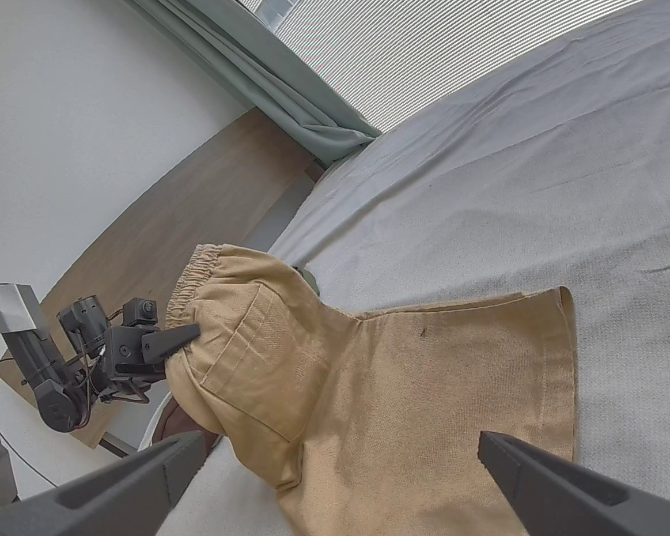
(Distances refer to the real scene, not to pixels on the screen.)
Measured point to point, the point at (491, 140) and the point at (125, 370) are 616 millimetres apart.
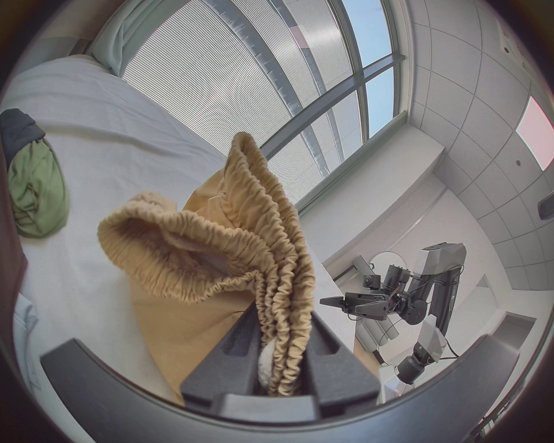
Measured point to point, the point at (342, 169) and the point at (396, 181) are 810 millimetres apart.
